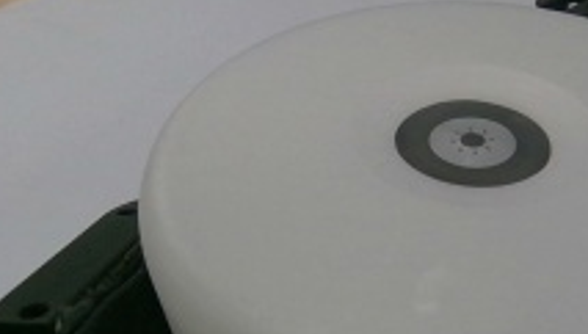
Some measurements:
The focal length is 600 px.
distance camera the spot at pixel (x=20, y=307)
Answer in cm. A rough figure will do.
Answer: About 7 cm.
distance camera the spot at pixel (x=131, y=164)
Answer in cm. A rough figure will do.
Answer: About 29 cm.
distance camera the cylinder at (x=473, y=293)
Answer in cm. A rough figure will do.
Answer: About 5 cm.
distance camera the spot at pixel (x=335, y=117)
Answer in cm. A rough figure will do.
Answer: About 7 cm.
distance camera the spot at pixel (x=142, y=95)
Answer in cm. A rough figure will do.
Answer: About 34 cm.
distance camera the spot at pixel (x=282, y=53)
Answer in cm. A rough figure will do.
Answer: About 9 cm.
